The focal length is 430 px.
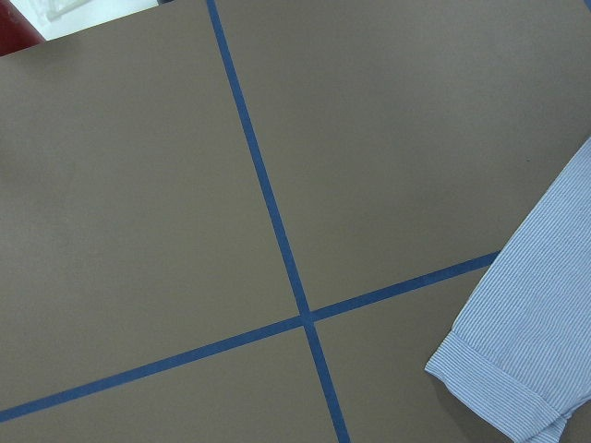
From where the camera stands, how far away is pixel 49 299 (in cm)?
42.4

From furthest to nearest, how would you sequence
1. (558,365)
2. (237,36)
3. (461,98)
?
(237,36) > (461,98) > (558,365)

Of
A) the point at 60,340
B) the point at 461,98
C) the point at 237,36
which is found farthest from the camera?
the point at 237,36

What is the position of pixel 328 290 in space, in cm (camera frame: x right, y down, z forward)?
(3.1, 6.3, 40.8)

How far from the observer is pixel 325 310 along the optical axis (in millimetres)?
403

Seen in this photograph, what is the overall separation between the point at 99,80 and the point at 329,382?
0.411 meters

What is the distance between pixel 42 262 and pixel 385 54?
1.388 ft

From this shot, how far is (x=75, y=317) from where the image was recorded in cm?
41.8

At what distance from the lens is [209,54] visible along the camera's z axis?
48.8cm

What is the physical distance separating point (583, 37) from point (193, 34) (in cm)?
43.0

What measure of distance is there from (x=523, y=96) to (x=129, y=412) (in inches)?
19.54

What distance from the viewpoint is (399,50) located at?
1.550ft

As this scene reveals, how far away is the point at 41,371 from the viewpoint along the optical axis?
406 mm

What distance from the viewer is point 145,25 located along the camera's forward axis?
506mm

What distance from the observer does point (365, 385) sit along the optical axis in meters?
0.383

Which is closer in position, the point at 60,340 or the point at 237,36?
the point at 60,340

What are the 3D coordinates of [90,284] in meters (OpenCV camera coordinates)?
(-0.203, 0.060, 0.425)

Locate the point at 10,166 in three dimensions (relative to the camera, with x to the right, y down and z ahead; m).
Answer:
(-0.312, -0.063, 0.468)

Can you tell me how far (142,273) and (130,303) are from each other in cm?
3.0

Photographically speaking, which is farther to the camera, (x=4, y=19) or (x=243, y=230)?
(x=4, y=19)

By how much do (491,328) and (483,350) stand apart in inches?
0.83

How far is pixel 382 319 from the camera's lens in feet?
1.302
